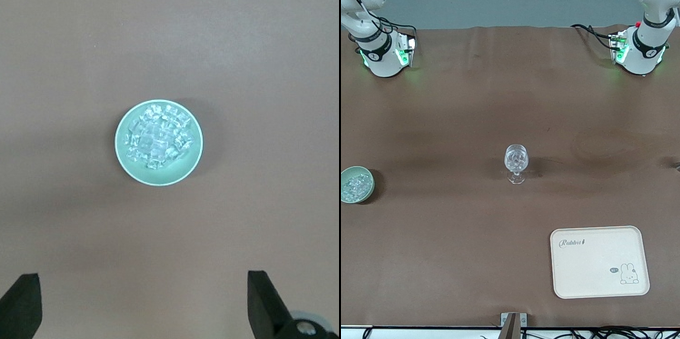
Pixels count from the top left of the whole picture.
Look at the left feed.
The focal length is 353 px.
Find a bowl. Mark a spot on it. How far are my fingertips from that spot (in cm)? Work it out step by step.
Where the fingertips would meet: pixel (144, 278), depth ≈ 16.4 cm
Bowl: pixel (130, 159), depth ≈ 56.7 cm
Forward = object depth − fingertip depth = 56.7 − 16.4 = 40.3 cm
Right of the fingertips ≈ -4.9 cm
Down from the fingertips ≈ -4.5 cm
Straight-line distance = √(forward² + right² + down²) = √(40.3² + (-4.9)² + (-4.5)²) = 40.8 cm
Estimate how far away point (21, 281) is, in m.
0.139
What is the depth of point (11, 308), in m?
0.120
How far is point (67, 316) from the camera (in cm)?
66.0
